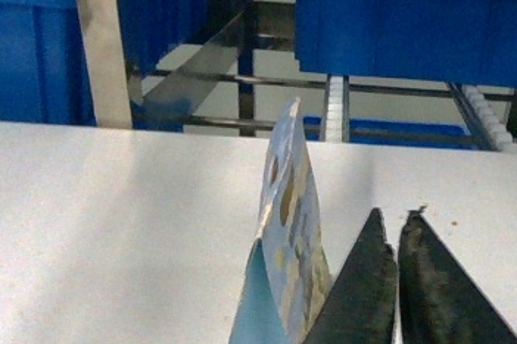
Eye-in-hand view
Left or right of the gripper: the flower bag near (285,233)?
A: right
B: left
B

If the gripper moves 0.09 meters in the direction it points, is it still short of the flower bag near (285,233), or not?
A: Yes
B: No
A

